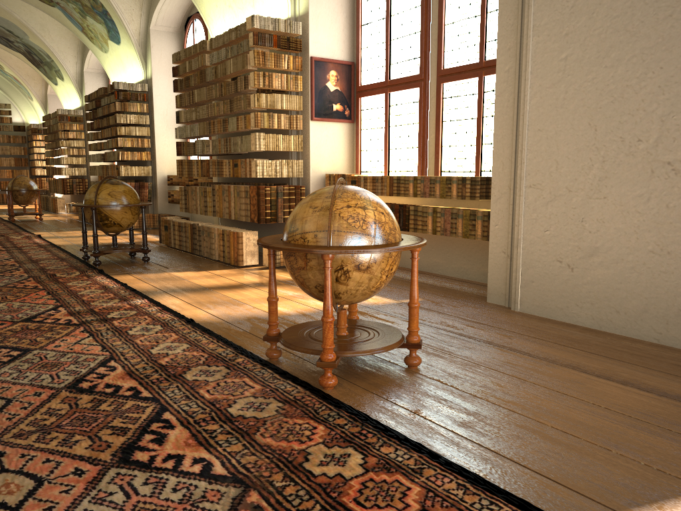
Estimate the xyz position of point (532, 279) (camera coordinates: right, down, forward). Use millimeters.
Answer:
(2015, 131, 6191)

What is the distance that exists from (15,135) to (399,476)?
31.5 metres

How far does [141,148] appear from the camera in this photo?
54.9 ft

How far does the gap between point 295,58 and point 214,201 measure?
2.99 meters

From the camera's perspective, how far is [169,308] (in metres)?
6.41

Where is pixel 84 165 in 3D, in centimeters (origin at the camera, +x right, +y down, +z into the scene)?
(-984, -392, 2270)

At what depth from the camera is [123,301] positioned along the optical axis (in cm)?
676

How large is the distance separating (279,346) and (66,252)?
752cm

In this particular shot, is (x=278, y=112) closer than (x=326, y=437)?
No

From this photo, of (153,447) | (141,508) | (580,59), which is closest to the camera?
(141,508)

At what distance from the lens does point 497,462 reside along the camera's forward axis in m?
3.04

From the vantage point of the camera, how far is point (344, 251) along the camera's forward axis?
3.86 metres

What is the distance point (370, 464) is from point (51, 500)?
1481 millimetres

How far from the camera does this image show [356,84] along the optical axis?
991cm

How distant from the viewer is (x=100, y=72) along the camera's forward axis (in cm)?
2222

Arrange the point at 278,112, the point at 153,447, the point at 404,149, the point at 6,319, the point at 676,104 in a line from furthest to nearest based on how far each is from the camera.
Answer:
the point at 278,112, the point at 404,149, the point at 6,319, the point at 676,104, the point at 153,447

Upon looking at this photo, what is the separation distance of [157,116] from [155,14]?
2551 mm

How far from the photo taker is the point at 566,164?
5.74m

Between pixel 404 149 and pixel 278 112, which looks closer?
pixel 404 149

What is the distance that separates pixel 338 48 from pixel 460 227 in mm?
4163

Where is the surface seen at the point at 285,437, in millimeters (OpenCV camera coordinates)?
(-305, 944, 3273)

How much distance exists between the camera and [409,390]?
4.05 m
